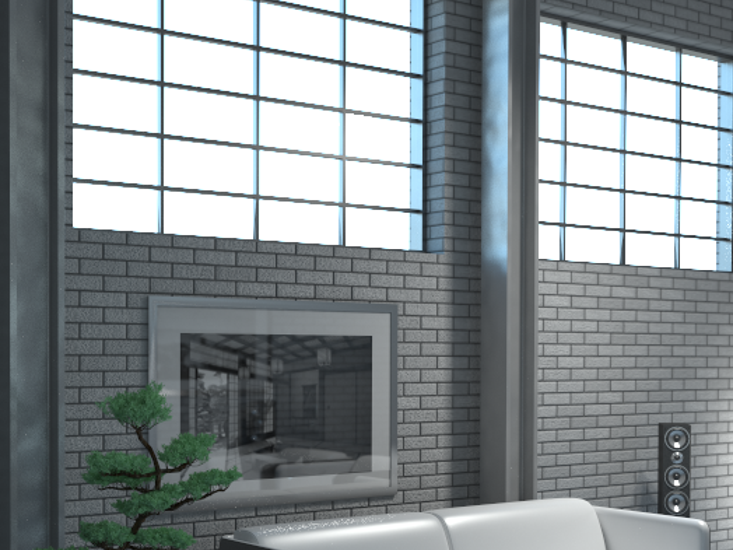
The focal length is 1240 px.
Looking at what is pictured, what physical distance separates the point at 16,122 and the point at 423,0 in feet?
9.17

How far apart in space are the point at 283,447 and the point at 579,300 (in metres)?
2.30

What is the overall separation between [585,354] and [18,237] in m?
3.72

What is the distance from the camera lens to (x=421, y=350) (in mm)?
6708

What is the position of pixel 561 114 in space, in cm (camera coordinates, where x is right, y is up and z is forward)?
(119, 97, 776)

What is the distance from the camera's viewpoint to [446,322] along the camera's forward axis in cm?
683

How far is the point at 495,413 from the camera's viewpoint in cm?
672

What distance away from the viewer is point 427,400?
22.0 ft

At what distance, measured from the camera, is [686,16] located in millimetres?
8227

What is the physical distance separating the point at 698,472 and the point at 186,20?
4438 millimetres

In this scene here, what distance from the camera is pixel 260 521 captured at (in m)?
6.01

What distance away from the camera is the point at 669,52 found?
27.6ft

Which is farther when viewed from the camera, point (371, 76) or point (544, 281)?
point (544, 281)

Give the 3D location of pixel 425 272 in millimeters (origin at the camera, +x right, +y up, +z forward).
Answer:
(319, 12, 6754)

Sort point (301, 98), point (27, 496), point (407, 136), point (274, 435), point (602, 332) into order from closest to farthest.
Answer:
1. point (27, 496)
2. point (274, 435)
3. point (301, 98)
4. point (407, 136)
5. point (602, 332)

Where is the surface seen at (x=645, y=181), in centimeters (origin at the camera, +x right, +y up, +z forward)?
(180, 60, 823)

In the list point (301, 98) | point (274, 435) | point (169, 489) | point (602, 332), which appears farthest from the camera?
point (602, 332)

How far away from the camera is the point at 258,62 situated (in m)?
6.36

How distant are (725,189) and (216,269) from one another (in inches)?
169

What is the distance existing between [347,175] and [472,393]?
139 cm

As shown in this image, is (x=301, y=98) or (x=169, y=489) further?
(x=301, y=98)

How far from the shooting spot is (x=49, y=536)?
509 centimetres

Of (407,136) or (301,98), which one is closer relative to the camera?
(301,98)
